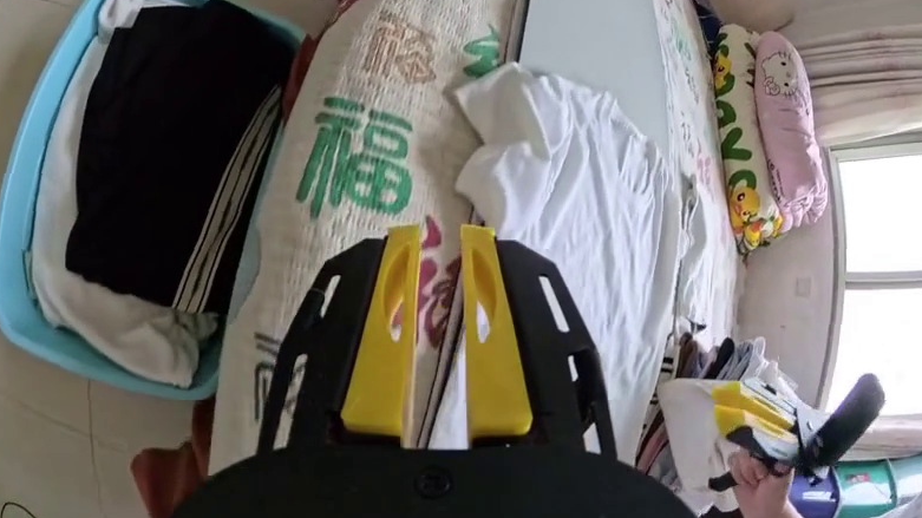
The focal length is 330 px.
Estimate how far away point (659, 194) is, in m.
0.596
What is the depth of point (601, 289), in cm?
43.9
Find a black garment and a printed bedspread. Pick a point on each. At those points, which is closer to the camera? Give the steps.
Black garment: at (184, 106), depth: about 33.3 cm
Printed bedspread: at (373, 142), depth: about 29.7 cm
Depths: 29.7 < 33.3
Answer: printed bedspread
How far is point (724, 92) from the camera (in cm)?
111.1
